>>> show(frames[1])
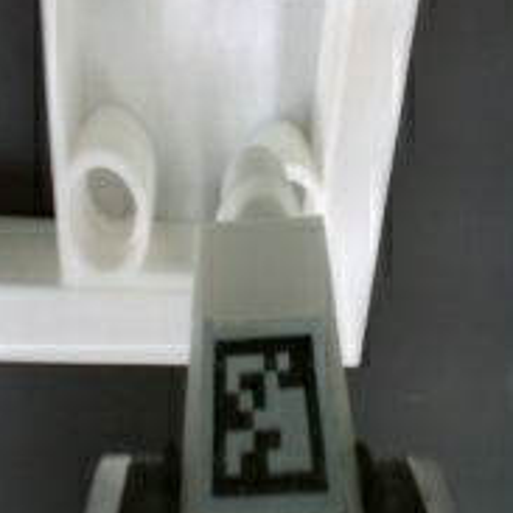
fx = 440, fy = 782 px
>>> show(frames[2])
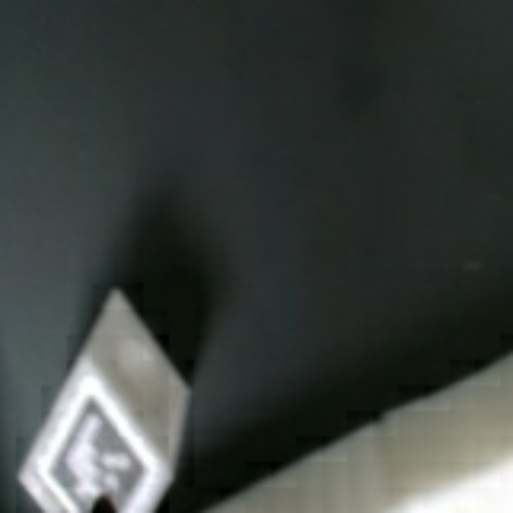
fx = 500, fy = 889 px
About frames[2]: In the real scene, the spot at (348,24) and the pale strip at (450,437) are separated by 3 inches, point to point.
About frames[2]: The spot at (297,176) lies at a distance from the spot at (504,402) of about 3 inches.
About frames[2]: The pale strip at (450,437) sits 6 inches from the camera.
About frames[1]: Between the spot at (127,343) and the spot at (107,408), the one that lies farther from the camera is the spot at (107,408).
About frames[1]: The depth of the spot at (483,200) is 8 inches.
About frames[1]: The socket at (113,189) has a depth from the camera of 7 inches.
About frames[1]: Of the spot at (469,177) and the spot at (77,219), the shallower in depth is the spot at (77,219).
